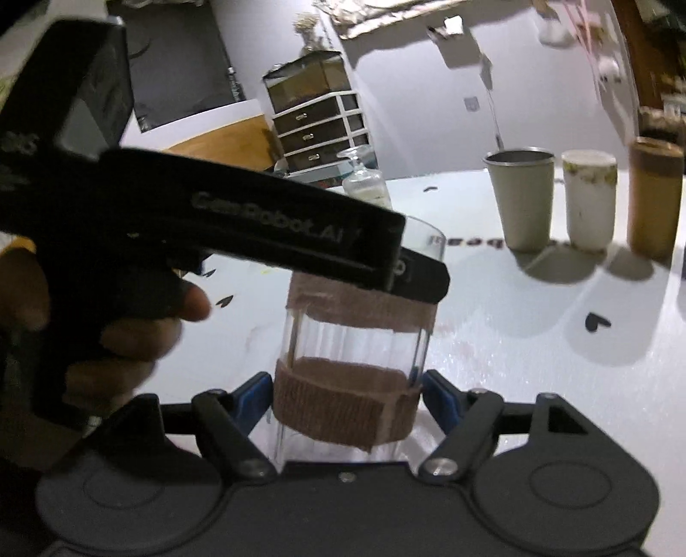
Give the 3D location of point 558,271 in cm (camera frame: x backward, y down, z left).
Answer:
(-26.8, -2.6, -20.6)

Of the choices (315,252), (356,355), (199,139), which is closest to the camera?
(315,252)

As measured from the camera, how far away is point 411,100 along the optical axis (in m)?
1.08

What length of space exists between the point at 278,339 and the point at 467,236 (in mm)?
259

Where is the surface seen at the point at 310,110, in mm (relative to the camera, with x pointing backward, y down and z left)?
(-1090, -732, 157)

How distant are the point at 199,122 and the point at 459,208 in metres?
1.25

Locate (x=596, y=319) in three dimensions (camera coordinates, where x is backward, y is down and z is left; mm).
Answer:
(-203, 18, -200)

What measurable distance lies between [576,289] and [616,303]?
43mm

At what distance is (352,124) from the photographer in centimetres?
113.0

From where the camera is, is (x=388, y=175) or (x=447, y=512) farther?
(x=388, y=175)

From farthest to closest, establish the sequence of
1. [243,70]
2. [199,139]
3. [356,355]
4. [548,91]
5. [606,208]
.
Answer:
[243,70], [199,139], [548,91], [606,208], [356,355]

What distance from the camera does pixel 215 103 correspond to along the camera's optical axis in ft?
4.16

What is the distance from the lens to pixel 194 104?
45.96 inches

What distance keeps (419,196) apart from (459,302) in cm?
34.4

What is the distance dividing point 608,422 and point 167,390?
390 millimetres

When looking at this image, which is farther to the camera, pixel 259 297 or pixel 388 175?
pixel 388 175

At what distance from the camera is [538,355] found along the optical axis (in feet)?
0.66

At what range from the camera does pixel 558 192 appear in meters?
0.42

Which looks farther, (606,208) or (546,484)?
(606,208)

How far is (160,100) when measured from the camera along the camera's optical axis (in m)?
1.01

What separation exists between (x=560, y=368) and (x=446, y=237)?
0.25 meters

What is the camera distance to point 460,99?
3.252 feet

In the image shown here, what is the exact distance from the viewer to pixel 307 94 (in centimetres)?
108.5
